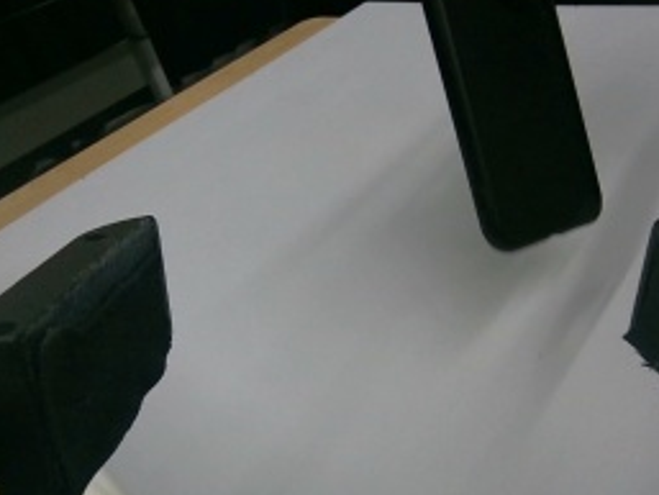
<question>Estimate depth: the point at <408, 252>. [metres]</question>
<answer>about 0.307 metres</answer>
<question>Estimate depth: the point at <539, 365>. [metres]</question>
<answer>about 0.231 metres</answer>
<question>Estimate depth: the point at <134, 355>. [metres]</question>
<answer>about 0.087 metres</answer>
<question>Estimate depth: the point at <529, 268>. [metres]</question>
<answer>about 0.277 metres</answer>
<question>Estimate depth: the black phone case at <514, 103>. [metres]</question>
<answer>about 0.228 metres</answer>
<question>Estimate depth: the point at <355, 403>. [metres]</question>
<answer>about 0.238 metres</answer>
